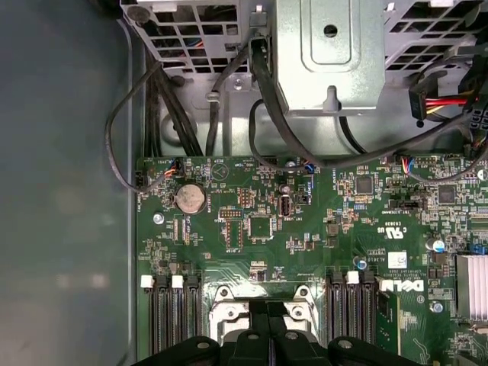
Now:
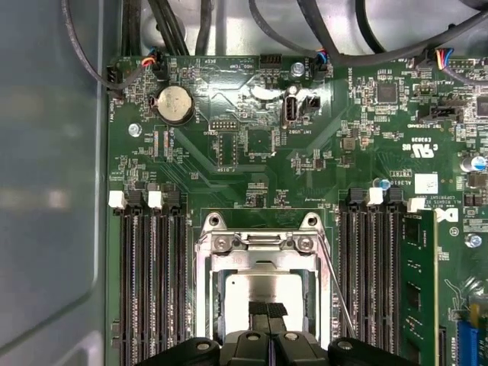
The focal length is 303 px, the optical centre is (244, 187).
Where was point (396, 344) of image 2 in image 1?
out of view
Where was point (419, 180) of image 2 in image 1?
[392, 257]
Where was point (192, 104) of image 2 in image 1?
[205, 198]
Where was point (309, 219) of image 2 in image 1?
[301, 290]
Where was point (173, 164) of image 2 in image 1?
[190, 246]
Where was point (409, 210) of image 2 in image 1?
[380, 288]
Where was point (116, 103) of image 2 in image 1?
[142, 196]
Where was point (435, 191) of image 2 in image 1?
[405, 266]
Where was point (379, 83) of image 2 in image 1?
[358, 177]
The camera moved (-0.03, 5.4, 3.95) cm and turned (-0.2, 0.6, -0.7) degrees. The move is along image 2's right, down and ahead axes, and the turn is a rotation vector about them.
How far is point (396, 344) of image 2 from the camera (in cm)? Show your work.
Same point in image 1: out of view, so can't triangulate
Depth ≈ 16.6 cm
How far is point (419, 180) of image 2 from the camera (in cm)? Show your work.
Same point in image 1: (392, 257)
Lens distortion: small
With the camera's turn undone = (392, 257) rotated by (0.2, -0.6, 0.7) degrees = (387, 257)
Shift in y = 257 - 180 = 77 px
Pixels from centre = 257 - 187 = 70 px
Depth = (focal length * move down - pixels from centre * move ahead) / shift = (303 * 5.4 - 70 * 3.95) / 77 = (1636.2 - 276.5) / 77 = 1359.7 / 77 = 17.7 cm
